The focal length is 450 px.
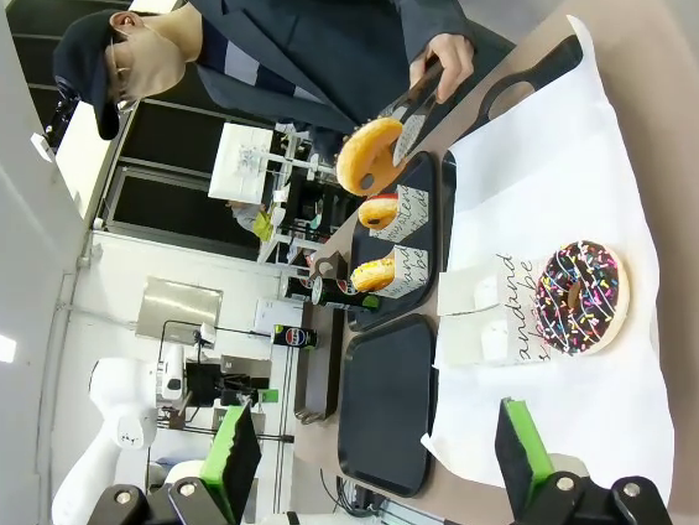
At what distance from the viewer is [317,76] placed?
664 mm

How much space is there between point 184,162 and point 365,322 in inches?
145.58

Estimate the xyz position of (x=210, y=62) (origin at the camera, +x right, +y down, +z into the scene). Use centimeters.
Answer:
(-23.7, -34.2, 69.0)

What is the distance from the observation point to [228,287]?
3.968 m

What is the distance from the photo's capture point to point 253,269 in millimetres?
4084

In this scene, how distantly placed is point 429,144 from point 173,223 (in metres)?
3.663

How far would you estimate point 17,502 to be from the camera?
7.522 feet

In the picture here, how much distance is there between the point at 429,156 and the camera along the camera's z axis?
0.697m

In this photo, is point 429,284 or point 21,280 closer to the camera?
point 429,284

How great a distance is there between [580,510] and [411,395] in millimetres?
557

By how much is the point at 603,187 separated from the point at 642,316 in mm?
121

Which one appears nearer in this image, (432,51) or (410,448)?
(432,51)

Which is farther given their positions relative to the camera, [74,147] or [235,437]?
[74,147]

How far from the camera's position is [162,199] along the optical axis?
390.7cm

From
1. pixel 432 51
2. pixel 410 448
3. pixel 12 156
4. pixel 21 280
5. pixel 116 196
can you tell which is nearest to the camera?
pixel 432 51

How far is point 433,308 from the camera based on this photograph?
61.3cm

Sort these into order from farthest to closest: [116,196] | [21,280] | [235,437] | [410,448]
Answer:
1. [116,196]
2. [21,280]
3. [410,448]
4. [235,437]

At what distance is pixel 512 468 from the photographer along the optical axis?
0.358 feet

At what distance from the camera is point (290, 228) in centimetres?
305.1

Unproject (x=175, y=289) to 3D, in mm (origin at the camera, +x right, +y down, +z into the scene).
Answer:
(-1560, 227, 3799)

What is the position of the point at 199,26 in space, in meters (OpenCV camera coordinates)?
(-0.250, -0.394, 0.648)

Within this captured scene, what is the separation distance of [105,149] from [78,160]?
25.9 cm

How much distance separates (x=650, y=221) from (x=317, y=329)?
2.875 feet
